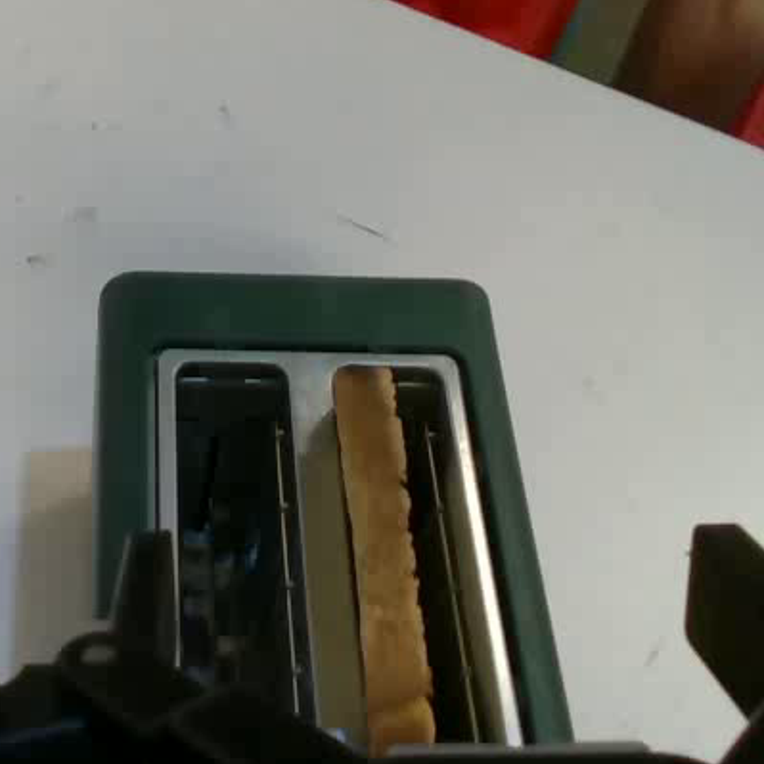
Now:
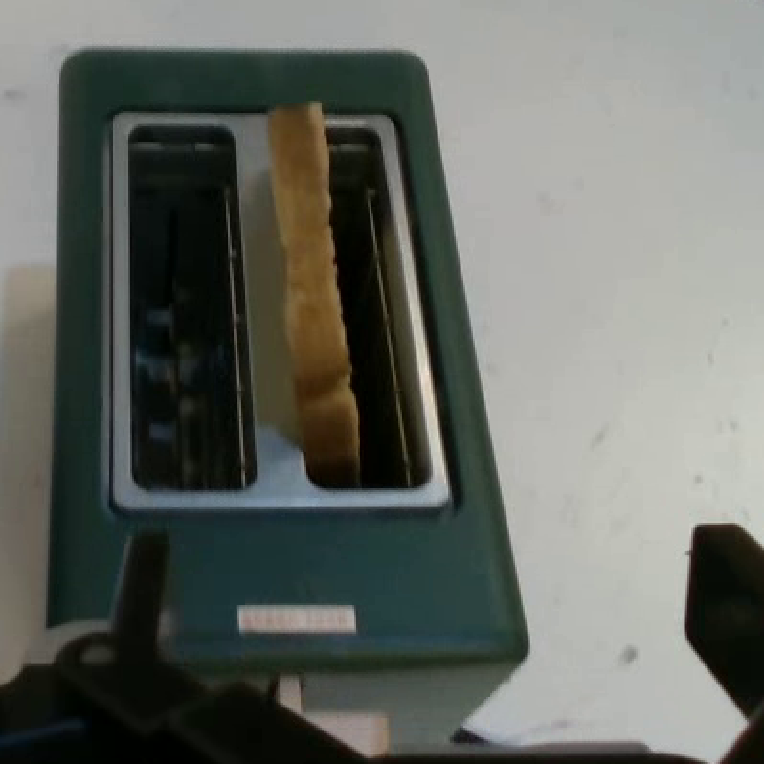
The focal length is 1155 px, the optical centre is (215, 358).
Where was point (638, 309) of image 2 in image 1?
[687, 506]
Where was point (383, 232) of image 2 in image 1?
[447, 481]
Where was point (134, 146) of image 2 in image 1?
[181, 381]
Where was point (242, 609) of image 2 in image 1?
out of view
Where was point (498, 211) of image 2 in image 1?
[538, 394]
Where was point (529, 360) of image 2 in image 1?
[575, 563]
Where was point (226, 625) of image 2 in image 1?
out of view
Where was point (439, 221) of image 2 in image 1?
[507, 475]
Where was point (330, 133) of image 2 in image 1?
[388, 370]
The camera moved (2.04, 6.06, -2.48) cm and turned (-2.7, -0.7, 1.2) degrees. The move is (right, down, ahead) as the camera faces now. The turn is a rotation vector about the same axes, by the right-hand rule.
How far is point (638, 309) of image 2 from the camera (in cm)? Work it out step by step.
In image 1: (687, 506)
Lens distortion: small
Without the rotation = (687, 506) rotated by (2.7, 0.7, -1.2) degrees = (704, 442)
Parallax in y = 442 - 309 = 133 px
Pixels from centre = 442 - 358 = 84 px
Depth = (focal length * move down - pixels from centre * move ahead) / parallax = (1155 * 6.06 - 84 * (-2.48)) / 133 = (6999.3 - (-208.32)) / 133 = 7207.62 / 133 = 54.2 cm
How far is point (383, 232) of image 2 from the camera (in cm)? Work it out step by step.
In image 1: (447, 481)
Lens distortion: small
Without the rotation = (447, 481) rotated by (2.7, 0.7, -1.2) degrees = (463, 421)
Parallax in y = 421 - 232 = 189 px
Pixels from centre = 421 - 358 = 63 px
Depth = (focal length * move down - pixels from centre * move ahead) / parallax = (1155 * 6.06 - 63 * (-2.48)) / 189 = (6999.3 - (-156.24)) / 189 = 7155.54 / 189 = 37.9 cm
